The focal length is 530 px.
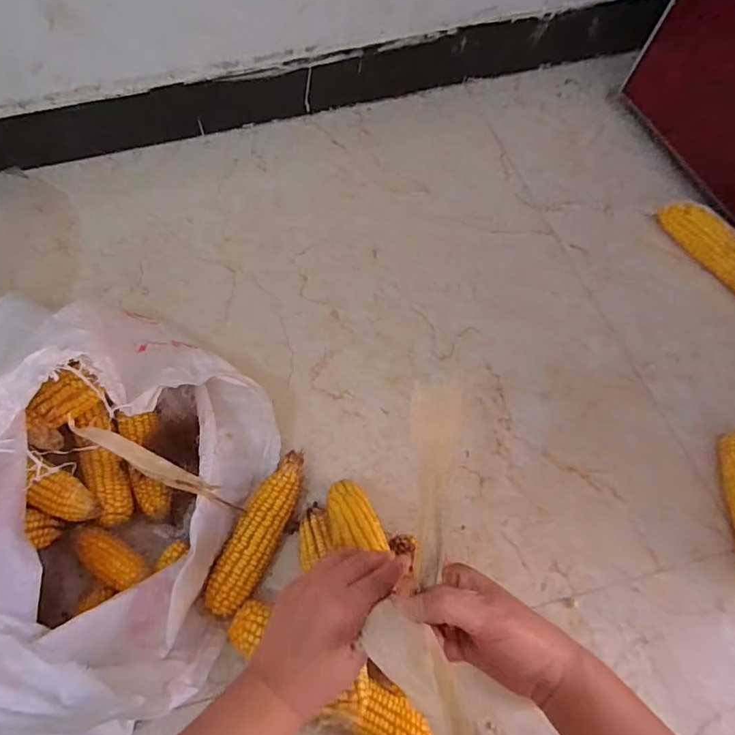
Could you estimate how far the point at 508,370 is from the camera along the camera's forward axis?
72.7 cm

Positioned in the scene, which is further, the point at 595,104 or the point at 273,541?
the point at 595,104

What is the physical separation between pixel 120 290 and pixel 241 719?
0.570m

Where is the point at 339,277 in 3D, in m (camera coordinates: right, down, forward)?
(-0.049, -0.131, 0.759)

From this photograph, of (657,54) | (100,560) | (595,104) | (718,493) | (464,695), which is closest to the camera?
(100,560)

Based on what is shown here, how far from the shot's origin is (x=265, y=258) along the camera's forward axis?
0.754 meters

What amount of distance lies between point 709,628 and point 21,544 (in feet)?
2.299

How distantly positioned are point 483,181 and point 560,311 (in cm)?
24.6

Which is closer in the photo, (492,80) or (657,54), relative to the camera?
(657,54)

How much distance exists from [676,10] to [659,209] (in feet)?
0.914

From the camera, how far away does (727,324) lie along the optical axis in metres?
0.789

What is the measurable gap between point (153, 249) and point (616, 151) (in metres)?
0.757

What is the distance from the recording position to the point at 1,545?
42.4 cm

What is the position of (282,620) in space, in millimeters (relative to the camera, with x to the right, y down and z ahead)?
(-65, 180, 378)

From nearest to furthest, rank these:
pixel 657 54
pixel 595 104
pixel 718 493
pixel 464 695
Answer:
pixel 464 695
pixel 718 493
pixel 657 54
pixel 595 104

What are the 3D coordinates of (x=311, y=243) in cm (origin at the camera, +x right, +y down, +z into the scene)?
(-9.1, -18.6, 77.2)

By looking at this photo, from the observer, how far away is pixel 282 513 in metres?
0.575

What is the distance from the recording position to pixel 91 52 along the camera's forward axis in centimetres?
66.9

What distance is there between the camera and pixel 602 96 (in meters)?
0.965

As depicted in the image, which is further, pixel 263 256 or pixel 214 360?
pixel 263 256

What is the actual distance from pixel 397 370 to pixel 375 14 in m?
0.544

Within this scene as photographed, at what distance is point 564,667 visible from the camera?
348mm

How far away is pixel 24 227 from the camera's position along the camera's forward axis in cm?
72.0
